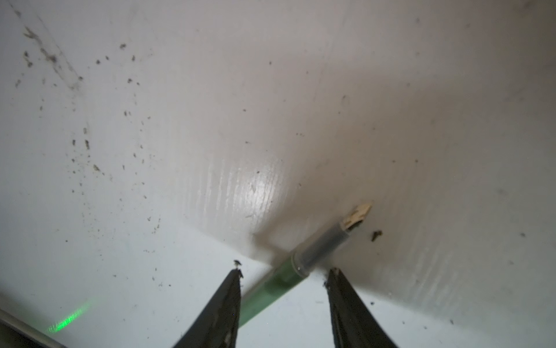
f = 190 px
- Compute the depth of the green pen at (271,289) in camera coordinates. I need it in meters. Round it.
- 0.11 meters
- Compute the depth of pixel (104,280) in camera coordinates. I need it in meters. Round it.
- 0.15 meters
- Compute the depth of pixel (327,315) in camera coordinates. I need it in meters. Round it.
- 0.11 meters
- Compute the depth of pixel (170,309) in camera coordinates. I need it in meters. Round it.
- 0.14 meters
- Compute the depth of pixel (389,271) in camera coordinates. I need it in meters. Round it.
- 0.09 meters
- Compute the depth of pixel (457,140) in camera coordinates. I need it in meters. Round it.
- 0.07 meters
